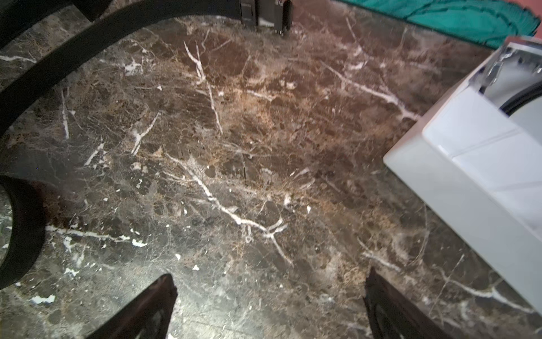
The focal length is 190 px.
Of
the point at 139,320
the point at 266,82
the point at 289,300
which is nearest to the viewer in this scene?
the point at 139,320

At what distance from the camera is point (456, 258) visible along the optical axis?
0.767 feet

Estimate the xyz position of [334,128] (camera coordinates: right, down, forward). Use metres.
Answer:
(0.096, -0.060, 0.275)

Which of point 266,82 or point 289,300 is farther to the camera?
point 266,82

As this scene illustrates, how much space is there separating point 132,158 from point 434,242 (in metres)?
0.423

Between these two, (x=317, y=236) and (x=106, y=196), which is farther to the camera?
(x=106, y=196)

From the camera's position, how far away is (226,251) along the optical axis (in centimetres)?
24.8

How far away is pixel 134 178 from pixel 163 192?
1.92 inches

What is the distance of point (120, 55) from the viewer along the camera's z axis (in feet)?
1.032

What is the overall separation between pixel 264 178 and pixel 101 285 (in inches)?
9.73

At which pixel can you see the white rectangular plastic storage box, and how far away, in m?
(457, 187), 0.197 m

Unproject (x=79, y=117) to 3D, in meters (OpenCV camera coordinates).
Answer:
(-0.294, -0.082, 0.295)

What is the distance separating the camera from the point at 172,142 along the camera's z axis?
28.1cm

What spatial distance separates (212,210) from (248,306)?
12.0cm

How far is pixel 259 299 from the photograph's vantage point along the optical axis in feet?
0.769

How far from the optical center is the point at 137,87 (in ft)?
0.988

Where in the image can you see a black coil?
(523,99)

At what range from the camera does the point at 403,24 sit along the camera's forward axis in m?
0.305

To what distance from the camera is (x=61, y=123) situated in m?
0.295
